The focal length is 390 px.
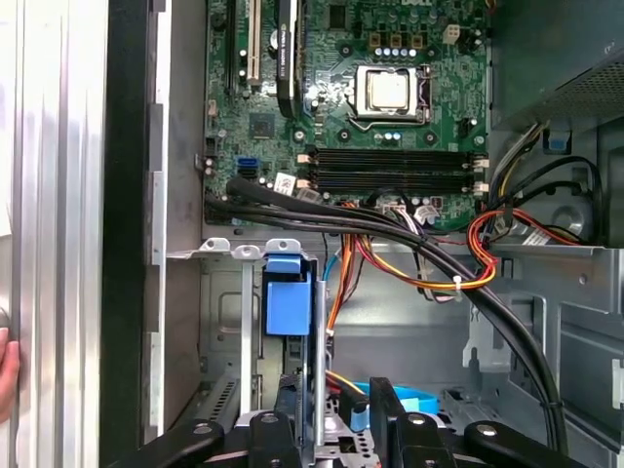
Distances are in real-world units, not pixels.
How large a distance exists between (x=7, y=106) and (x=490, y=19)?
441 mm

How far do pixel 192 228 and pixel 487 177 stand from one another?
249 millimetres

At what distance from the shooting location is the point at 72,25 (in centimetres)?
34.7

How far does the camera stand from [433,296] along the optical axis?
0.296 metres

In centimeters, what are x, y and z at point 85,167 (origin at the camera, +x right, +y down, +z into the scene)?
(-20.5, -6.5, 34.6)

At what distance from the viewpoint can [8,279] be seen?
34.4cm

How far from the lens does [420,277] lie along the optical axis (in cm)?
28.7

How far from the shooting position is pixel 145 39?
176 mm

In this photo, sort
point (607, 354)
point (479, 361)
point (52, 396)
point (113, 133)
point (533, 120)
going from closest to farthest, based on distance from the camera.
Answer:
point (113, 133), point (607, 354), point (479, 361), point (533, 120), point (52, 396)

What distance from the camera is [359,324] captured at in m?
0.349

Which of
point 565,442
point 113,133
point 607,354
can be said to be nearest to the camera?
point 113,133

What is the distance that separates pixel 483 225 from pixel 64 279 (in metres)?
0.372

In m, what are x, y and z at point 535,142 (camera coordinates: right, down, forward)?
(0.188, -0.081, 0.322)

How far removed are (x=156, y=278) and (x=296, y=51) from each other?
7.24 inches

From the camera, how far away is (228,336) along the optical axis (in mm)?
343

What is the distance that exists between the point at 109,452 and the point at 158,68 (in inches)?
7.08

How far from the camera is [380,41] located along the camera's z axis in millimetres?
335

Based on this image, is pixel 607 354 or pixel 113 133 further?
pixel 607 354

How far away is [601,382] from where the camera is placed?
26.1cm

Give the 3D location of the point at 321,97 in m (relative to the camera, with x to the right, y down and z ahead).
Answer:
(0.008, -0.123, 0.334)

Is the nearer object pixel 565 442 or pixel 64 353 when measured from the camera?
pixel 565 442

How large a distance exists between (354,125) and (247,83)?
3.91 inches

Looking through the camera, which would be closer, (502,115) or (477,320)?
(477,320)
